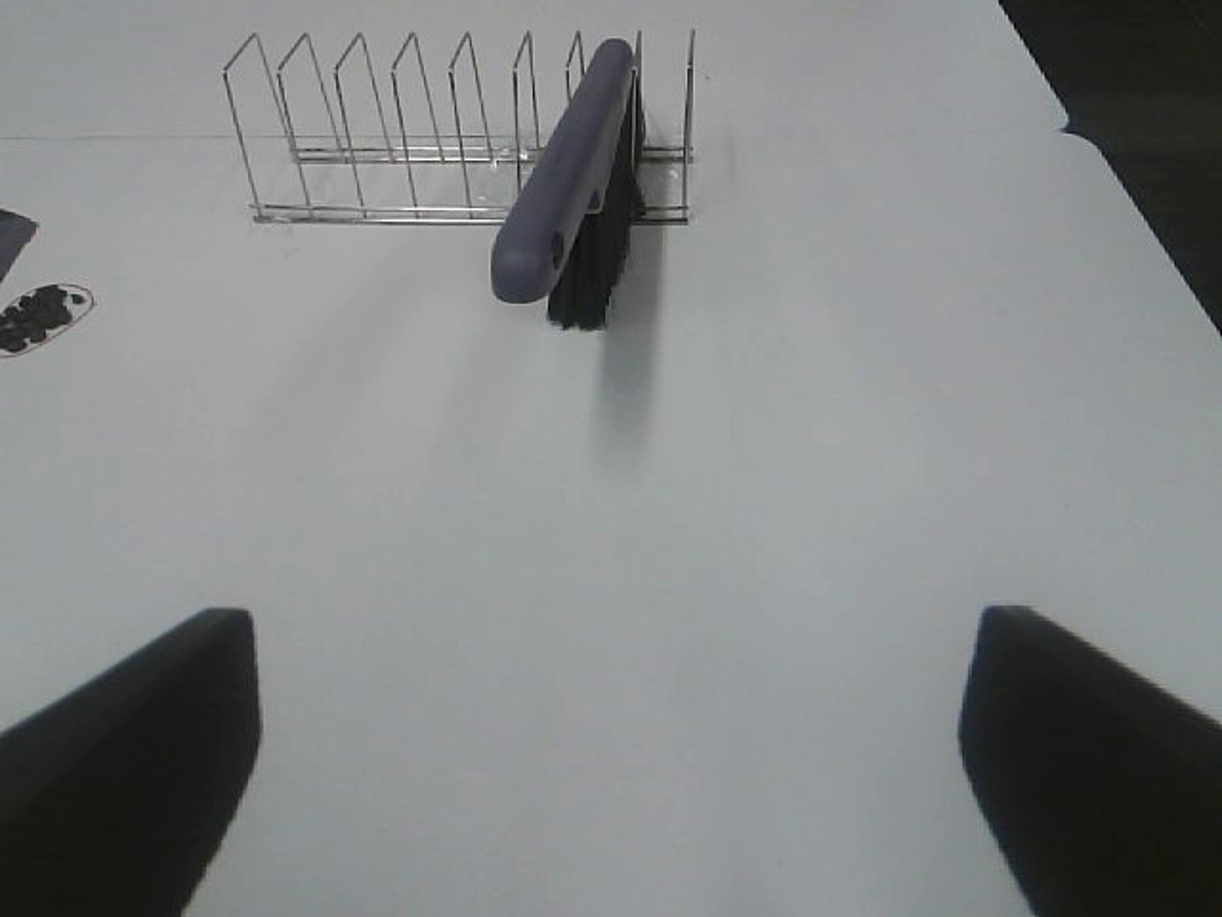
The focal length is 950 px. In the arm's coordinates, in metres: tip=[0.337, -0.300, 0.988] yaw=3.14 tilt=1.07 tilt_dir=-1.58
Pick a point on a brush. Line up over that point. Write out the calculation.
Brush: at (575, 161)
Going straight down, the gripper lands: below the picture
Gap right in the picture ≈ -0.008 m
Gap up in the picture ≈ 0.352 m
Picture right, in the arm's axes = (cos(yaw), sin(yaw)) = (cos(3.14), sin(3.14)) = (-1.000, 0.002)
Picture up, in the arm's axes = (-sin(yaw), cos(yaw)) = (-0.002, -1.000)
Move = gap right * picture right + gap up * picture up = -0.008 * (-1.000, 0.002) + 0.352 * (-0.002, -1.000) = (0.007, -0.352) m
Goal = tip + move = (0.337, -0.300) + (0.007, -0.352) = (0.344, -0.652) m
Distance to move = sqrt(0.007^2 + (-0.352)^2) = 0.352 m
Already lined up (within 0.02 m)? 0.352 >= 0.02, so no
